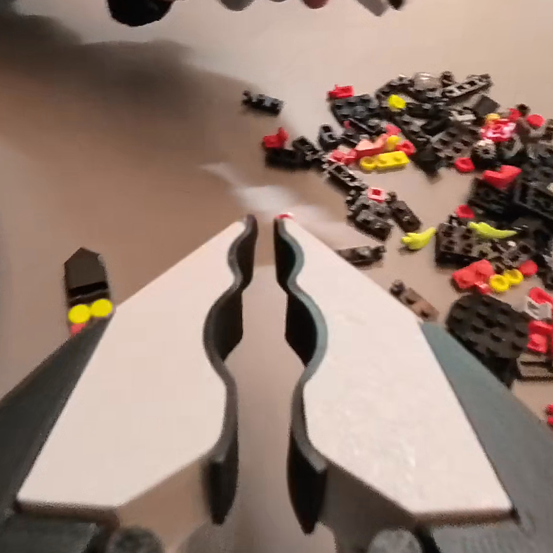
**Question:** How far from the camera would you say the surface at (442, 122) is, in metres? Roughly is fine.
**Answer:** 0.28 m

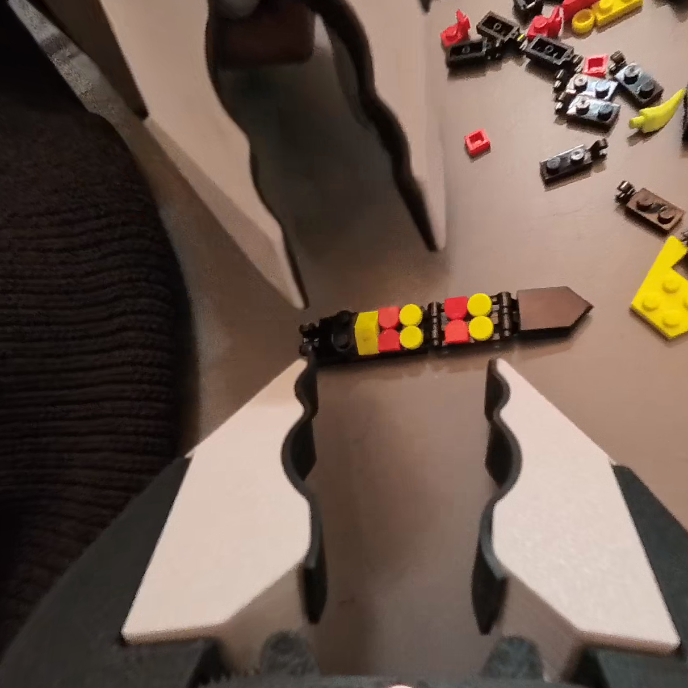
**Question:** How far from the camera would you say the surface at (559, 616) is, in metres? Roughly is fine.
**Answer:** 0.06 m

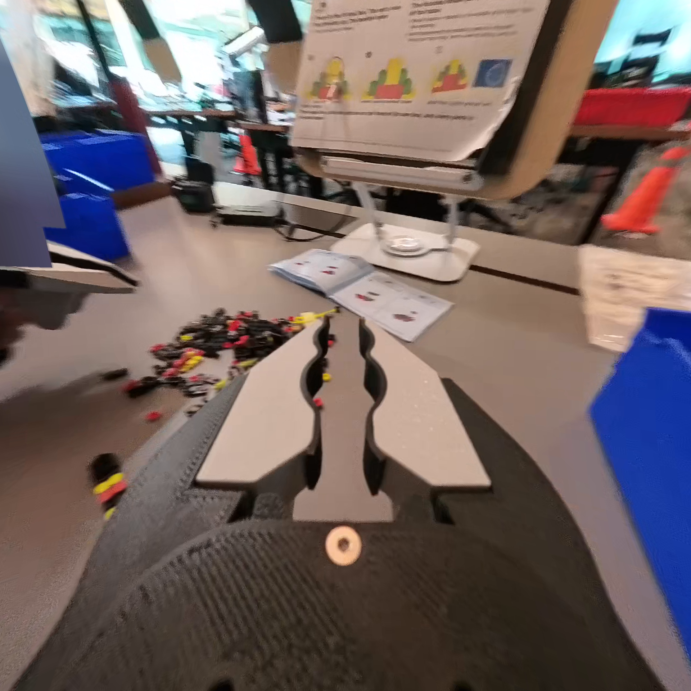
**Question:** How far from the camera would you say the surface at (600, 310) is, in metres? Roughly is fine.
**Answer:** 0.37 m

